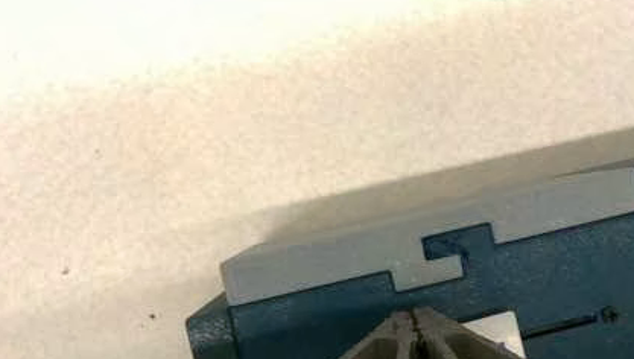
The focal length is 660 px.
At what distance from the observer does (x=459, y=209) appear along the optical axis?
0.15 m

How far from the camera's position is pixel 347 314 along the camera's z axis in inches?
5.79

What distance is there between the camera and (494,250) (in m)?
0.15

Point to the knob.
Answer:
(500, 335)

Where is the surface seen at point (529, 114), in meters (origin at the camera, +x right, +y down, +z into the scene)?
(0.078, -0.024, 0.238)

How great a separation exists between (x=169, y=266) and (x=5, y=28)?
0.10 metres

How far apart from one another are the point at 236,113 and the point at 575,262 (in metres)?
0.13

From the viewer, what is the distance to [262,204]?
0.24 metres

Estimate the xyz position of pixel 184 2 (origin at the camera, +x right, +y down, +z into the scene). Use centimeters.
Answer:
(-4.6, -6.2, 24.2)

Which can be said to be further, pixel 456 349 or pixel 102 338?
pixel 102 338

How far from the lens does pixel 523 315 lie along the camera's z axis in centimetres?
14.7

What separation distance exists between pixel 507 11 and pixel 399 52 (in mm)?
43

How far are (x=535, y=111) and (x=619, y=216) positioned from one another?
97mm

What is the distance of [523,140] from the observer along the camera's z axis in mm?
237

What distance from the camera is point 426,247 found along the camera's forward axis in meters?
0.15

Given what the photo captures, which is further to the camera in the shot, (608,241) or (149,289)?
(149,289)

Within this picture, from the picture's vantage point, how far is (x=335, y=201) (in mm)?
237
